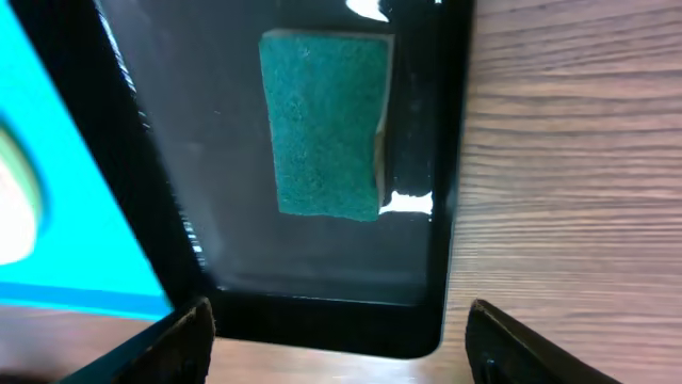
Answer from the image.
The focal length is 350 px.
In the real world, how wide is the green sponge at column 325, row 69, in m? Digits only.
0.053

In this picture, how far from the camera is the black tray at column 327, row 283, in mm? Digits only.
260

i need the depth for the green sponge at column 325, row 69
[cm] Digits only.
14.6

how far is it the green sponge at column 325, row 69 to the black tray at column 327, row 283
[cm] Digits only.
16.6

